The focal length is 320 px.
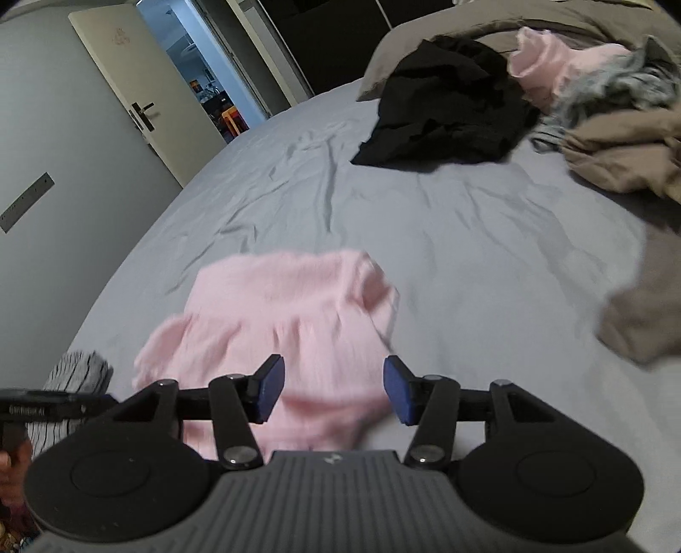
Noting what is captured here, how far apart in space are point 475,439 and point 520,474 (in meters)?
0.144

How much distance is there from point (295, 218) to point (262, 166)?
1.313 feet

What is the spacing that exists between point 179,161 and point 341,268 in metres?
2.240

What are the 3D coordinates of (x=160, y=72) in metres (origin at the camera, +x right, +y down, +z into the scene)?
(-1.403, -1.688, 1.787)

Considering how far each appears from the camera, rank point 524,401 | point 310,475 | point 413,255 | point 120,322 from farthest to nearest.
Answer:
point 120,322
point 413,255
point 524,401
point 310,475

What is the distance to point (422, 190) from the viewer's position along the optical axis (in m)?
0.380

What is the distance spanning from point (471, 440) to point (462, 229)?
0.209m

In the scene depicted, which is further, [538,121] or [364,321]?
[538,121]

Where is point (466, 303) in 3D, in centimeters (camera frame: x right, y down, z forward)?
(10.4, 1.4, 24.3)

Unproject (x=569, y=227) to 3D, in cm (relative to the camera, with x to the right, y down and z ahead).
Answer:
(21.8, -5.5, 23.9)

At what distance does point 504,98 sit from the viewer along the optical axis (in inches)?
15.75

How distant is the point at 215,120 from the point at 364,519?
4.157m

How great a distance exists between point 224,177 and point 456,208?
0.788 metres

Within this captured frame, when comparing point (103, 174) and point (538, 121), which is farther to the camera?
point (103, 174)

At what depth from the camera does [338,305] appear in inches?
9.96

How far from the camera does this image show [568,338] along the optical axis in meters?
0.180

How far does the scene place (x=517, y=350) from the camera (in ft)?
0.641

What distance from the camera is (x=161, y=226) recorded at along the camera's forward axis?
0.888 m

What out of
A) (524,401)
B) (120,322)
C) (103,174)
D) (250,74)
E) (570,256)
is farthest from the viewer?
(250,74)

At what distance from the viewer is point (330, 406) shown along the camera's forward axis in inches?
7.92

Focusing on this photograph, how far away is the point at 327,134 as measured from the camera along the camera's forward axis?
0.730 m

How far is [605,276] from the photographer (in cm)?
18.9

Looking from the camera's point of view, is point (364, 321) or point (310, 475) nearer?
point (310, 475)
